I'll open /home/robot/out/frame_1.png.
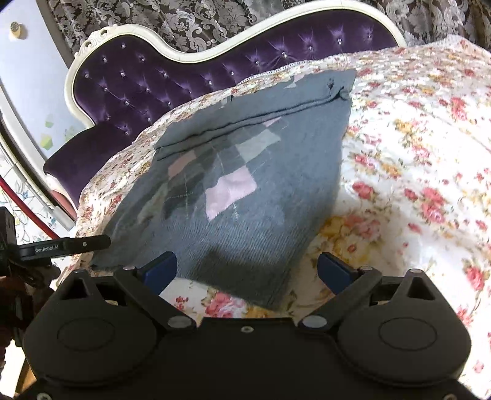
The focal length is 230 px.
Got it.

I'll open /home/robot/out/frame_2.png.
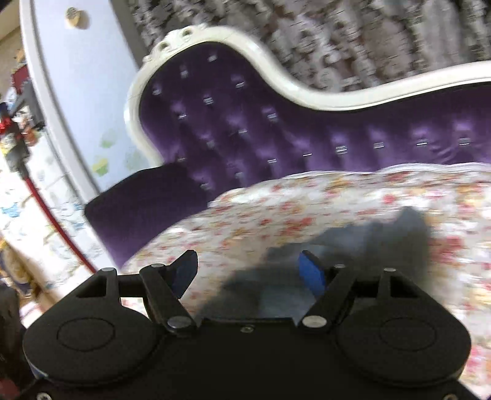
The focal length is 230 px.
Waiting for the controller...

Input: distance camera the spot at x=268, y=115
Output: approx. 537 millimeters
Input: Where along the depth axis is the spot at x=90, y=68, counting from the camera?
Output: approx. 564 millimeters
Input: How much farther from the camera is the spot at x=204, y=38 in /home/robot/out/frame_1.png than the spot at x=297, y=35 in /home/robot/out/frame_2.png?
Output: 256 millimeters
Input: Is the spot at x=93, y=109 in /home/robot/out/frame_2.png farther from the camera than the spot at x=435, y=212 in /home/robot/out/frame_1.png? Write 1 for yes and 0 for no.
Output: 1
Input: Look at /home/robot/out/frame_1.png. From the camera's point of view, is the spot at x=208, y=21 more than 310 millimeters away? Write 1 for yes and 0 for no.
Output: 1
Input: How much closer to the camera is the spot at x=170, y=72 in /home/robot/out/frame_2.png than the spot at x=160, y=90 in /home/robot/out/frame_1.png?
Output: 184 millimeters
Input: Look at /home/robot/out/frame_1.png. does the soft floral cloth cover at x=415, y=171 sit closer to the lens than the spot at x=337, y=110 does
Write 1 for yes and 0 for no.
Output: 1
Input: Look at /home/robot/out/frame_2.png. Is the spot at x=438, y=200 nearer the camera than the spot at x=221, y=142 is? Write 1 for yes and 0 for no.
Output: 1
